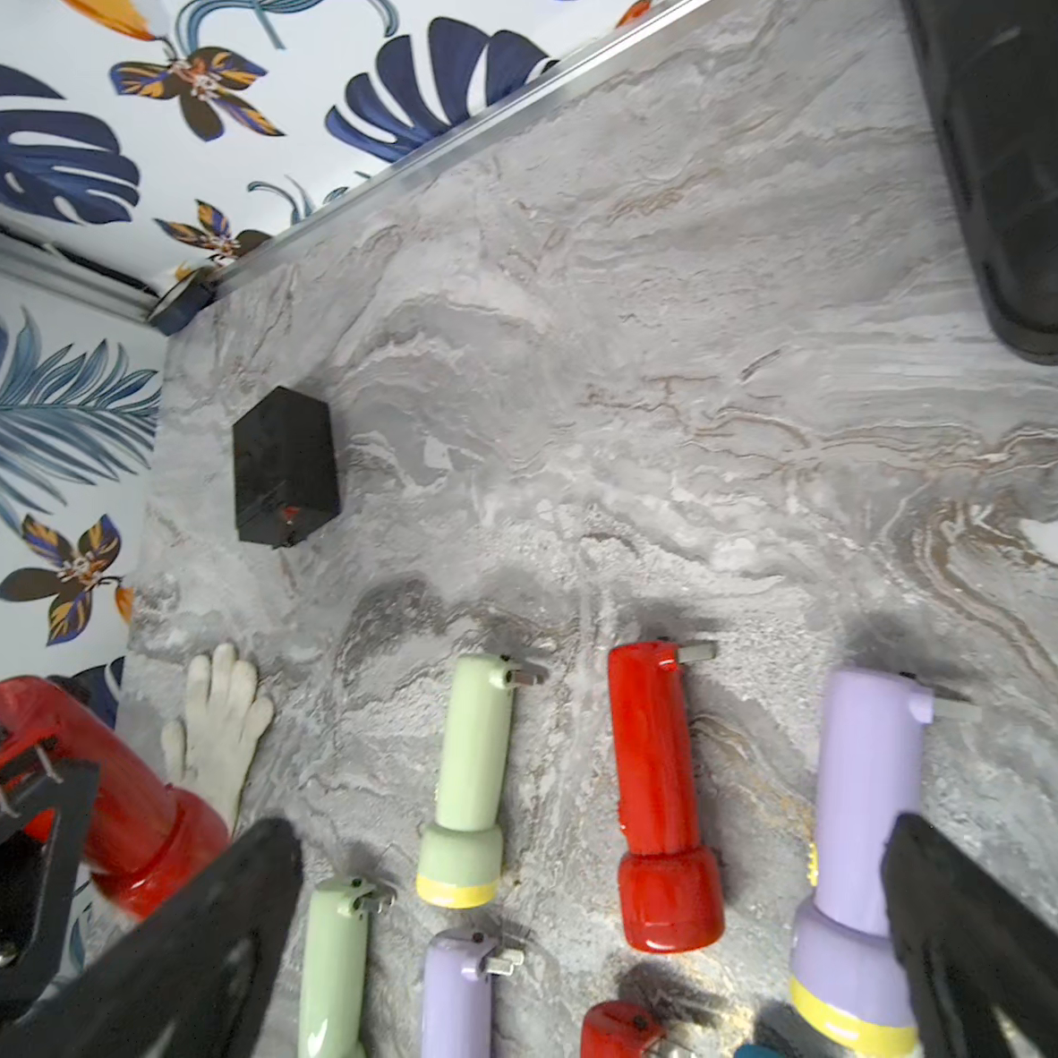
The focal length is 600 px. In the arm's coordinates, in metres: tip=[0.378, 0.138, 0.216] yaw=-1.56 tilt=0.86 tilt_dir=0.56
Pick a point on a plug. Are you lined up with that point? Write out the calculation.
Plug: at (4, 772)
Where the gripper would land, going straight down: (824, 745)
Offset right in the picture ≈ -0.229 m
Offset up in the picture ≈ -0.008 m
Picture right, in the arm's axes = (cos(yaw), sin(yaw)) = (cos(-1.56), sin(-1.56)) = (0.011, -1.000)
Picture up, in the arm's axes = (-sin(yaw), cos(yaw)) = (1.000, 0.011)
Move = offset right × picture right + offset up × picture up = -0.229 × (0.011, -1.000) + (-0.008) × (1.000, 0.011) = (-0.011, 0.229) m
New position = tip + move = (0.378, 0.138) + (-0.011, 0.229) = (0.367, 0.367) m
Distance to move = √((-0.011)² + 0.229²) = 0.229 m
Lined up (within 0.02 m)? 0.229 ≥ 0.02, so no
